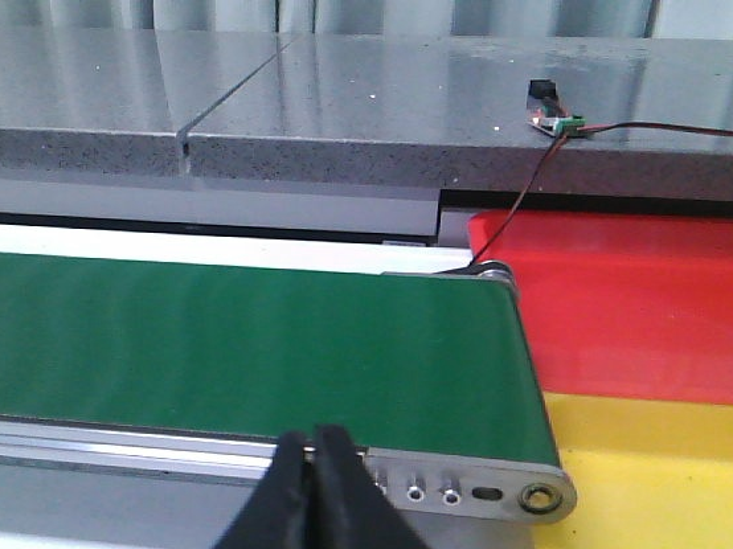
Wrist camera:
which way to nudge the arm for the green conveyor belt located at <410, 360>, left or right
right

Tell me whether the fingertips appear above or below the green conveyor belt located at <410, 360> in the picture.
below

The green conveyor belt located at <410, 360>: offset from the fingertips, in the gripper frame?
right by 45 millimeters / down by 65 millimeters / forward by 184 millimeters

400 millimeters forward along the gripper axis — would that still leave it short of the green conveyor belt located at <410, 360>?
no

